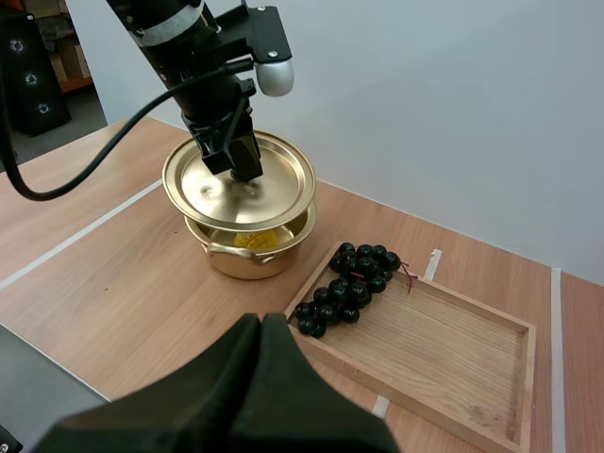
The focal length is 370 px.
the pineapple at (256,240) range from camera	427 millimetres.
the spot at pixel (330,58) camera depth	514 millimetres.
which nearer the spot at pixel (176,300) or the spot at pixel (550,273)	The spot at pixel (176,300).
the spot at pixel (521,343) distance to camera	423 millimetres.
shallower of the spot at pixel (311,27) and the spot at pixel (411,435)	The spot at pixel (411,435).
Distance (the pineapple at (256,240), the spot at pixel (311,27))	305 millimetres.
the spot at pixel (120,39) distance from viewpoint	677 millimetres.
